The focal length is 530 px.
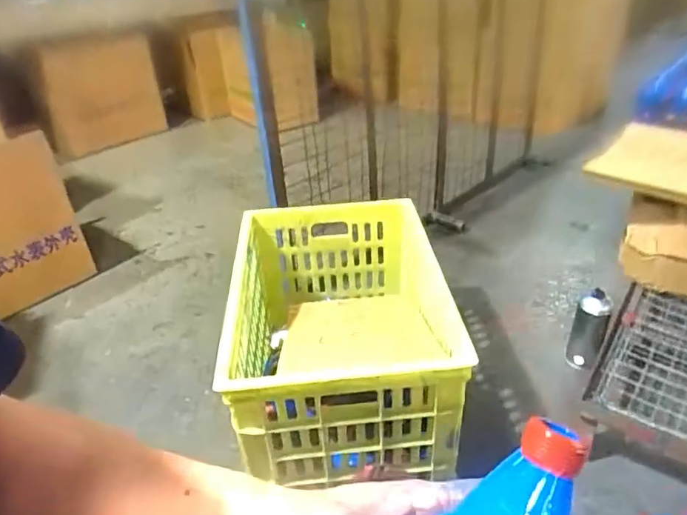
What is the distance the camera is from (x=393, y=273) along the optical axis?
3.799ft

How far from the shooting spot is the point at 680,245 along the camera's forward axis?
95.8cm

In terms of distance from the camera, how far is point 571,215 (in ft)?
5.026

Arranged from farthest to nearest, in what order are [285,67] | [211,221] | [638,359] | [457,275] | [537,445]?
[211,221]
[457,275]
[285,67]
[638,359]
[537,445]

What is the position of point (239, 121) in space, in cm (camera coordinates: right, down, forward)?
(-49.9, -65.1, 256.5)

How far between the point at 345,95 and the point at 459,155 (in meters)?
0.472

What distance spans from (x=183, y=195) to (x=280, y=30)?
3.433 ft

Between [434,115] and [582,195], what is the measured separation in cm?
54.2

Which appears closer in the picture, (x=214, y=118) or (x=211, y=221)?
(x=211, y=221)

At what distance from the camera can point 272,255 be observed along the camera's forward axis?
3.889 feet

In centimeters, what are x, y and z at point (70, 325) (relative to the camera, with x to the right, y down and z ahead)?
(-67.0, 16.7, 133.1)

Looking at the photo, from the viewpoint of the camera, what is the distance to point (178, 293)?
137.7cm

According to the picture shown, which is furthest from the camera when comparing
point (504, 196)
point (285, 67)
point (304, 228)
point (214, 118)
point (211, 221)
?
point (214, 118)

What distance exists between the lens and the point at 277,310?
4.173 ft

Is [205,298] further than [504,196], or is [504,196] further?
[504,196]

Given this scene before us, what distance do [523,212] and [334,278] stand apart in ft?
2.307

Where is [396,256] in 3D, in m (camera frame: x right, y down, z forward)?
(0.113, -0.002, 1.131)

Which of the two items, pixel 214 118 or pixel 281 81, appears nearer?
pixel 281 81

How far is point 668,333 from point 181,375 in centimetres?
97.6

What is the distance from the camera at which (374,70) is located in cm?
114.5

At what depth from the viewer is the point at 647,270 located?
102.1 cm

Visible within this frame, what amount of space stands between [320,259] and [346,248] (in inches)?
2.81

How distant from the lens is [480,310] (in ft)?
4.111
